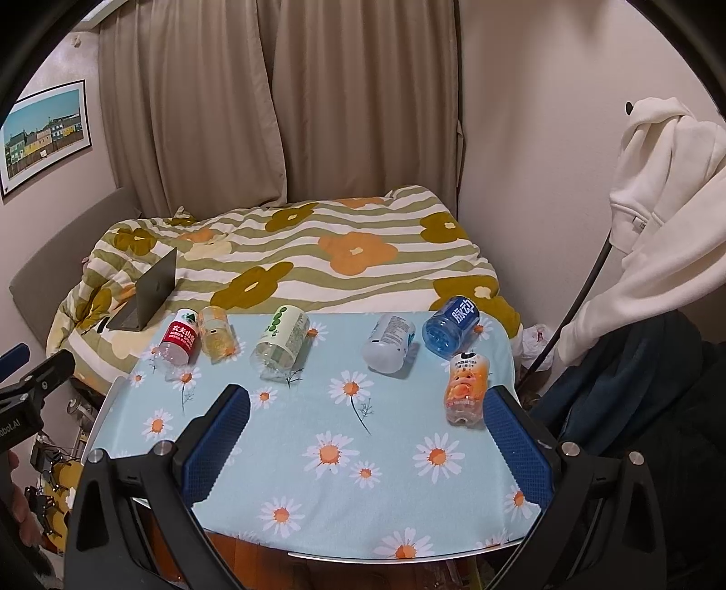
Along the camera's viewing axis, the red-label bottle near column 179, row 343 is 0.398 m out.
The depth of the light blue daisy cloth near column 386, row 436 is 0.332 m.
By my estimate, the spot at column 365, row 382 is 0.398 m from the camera.
Of the two, the spot at column 443, row 77 and the spot at column 309, row 431, the farther is the spot at column 443, row 77.
From the lens, the spot at column 398, row 274 is about 0.896 m away.
From the camera's viewpoint, the farther of the spot at column 601, row 260 and the spot at column 279, row 540 is the spot at column 601, row 260.
